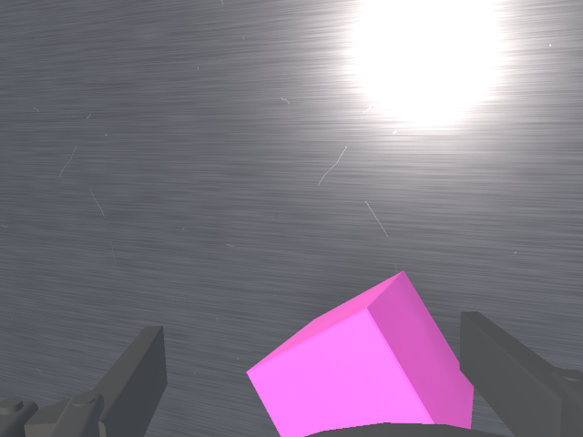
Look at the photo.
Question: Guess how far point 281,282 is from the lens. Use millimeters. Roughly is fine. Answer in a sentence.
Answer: It's 325 mm away.

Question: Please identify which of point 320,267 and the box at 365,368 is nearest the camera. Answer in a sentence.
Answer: The box at 365,368 is closer to the camera.

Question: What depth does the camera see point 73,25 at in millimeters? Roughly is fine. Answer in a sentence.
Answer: The camera is 375 mm from point 73,25.

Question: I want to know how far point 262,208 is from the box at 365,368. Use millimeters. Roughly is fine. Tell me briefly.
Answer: 147 mm

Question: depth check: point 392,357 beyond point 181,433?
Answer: no

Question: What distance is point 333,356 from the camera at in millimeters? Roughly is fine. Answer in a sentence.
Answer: The depth is 212 mm.

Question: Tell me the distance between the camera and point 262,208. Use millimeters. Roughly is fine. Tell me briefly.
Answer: Approximately 327 mm.

